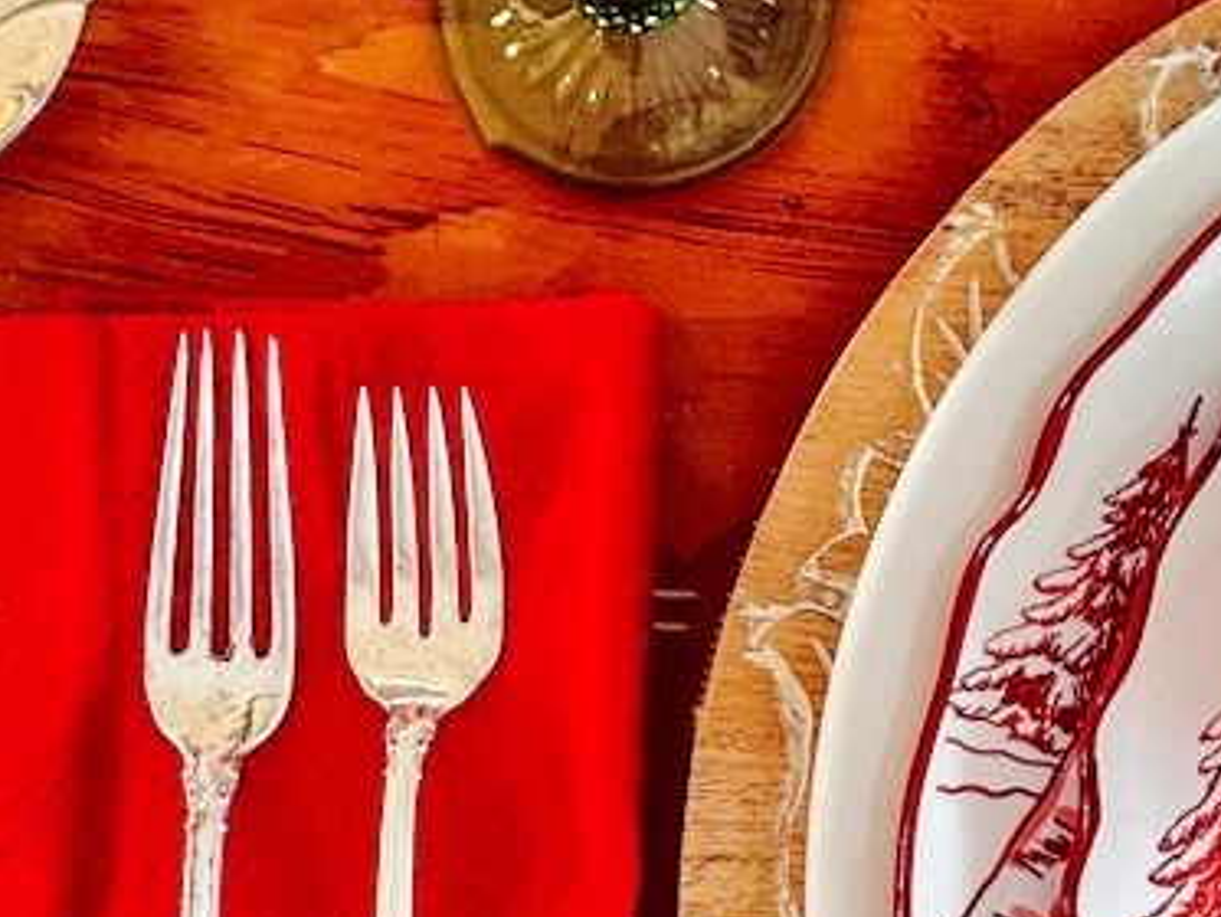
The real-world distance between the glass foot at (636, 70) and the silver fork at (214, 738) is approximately 129 mm.
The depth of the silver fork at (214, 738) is 652 mm.
